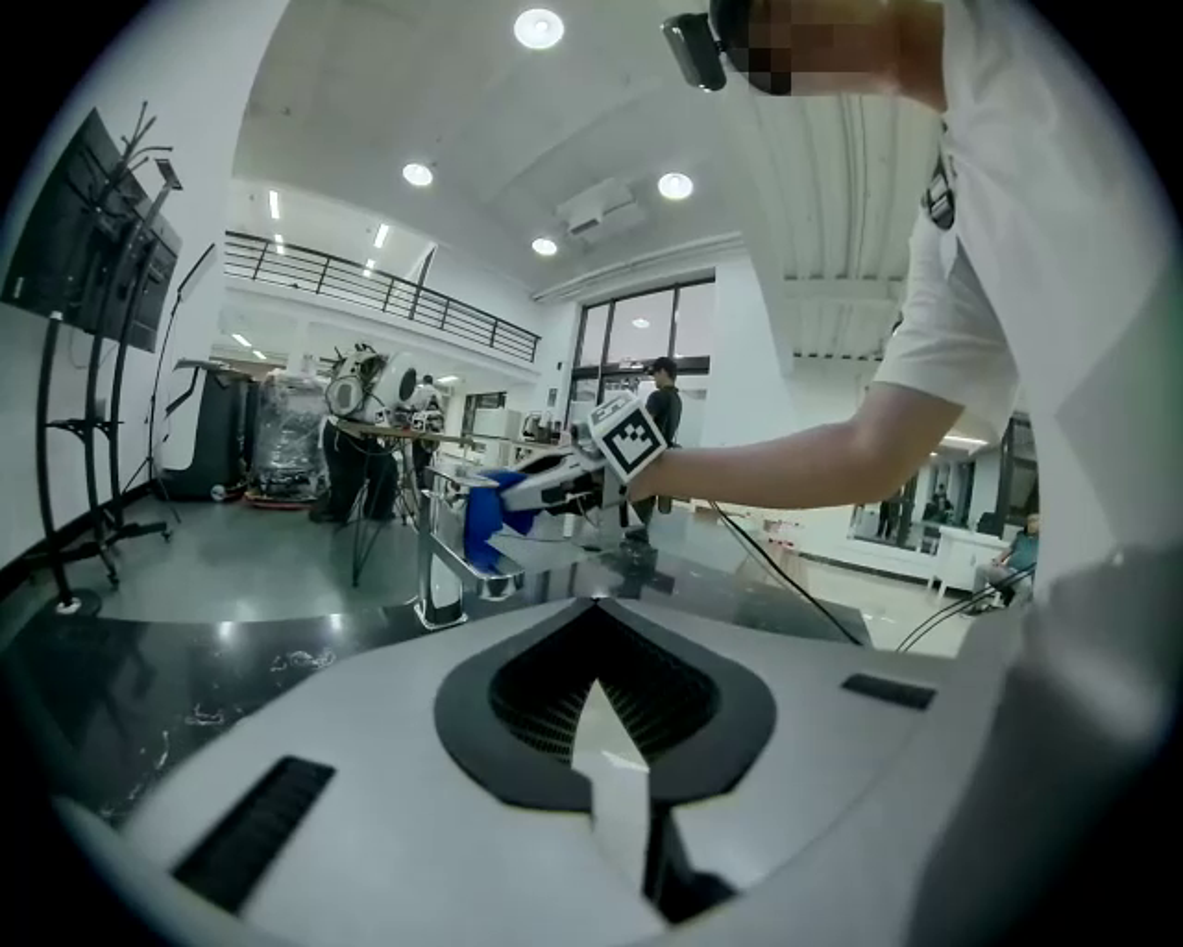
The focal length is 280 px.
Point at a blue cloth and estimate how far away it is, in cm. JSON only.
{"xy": [487, 518], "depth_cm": 29.9}
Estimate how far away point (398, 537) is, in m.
1.739
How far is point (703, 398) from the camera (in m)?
4.646
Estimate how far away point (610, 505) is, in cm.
31.7
